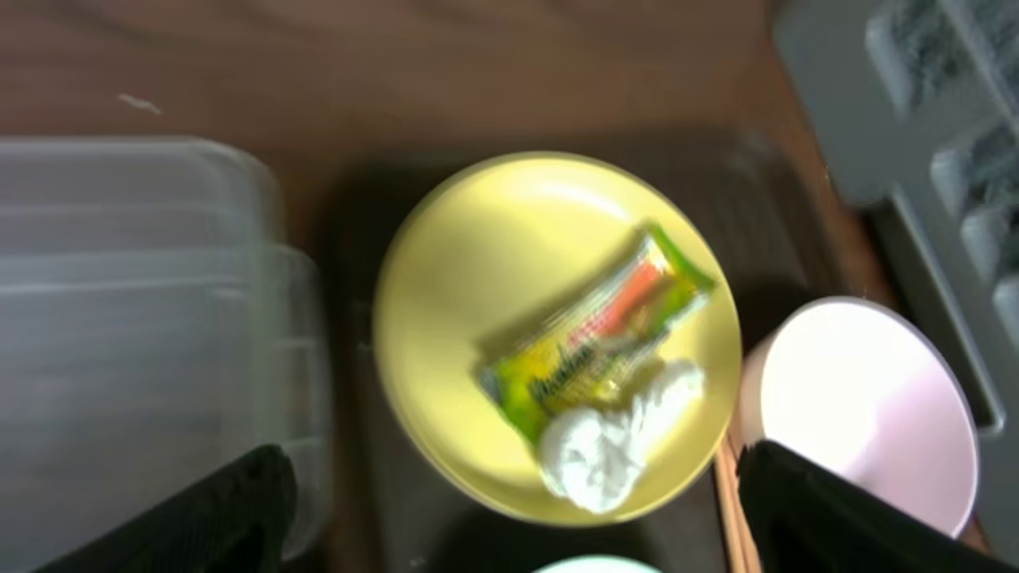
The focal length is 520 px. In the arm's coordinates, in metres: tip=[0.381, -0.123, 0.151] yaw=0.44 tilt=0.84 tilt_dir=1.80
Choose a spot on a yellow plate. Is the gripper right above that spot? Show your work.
Yellow plate: pixel (518, 229)
Spot straight below the gripper: (431, 476)
Offset right in the picture ≈ 0.038 m
Offset up in the picture ≈ 0.128 m
Picture right, in the arm's axes = (cos(yaw), sin(yaw)) = (cos(0.44), sin(0.44)) = (0.905, 0.426)
Picture up, in the arm's axes = (-sin(yaw), cos(yaw)) = (-0.426, 0.905)
Move = offset right × picture right + offset up × picture up = 0.038 × (0.905, 0.426) + 0.128 × (-0.426, 0.905) = (-0.020, 0.132) m
Goal = tip + move = (0.381, -0.123) + (-0.020, 0.132) = (0.361, 0.009) m
Distance to move = √((-0.020)² + 0.132²) = 0.134 m
Lined up (within 0.02 m)? 0.134 ≥ 0.02, so no
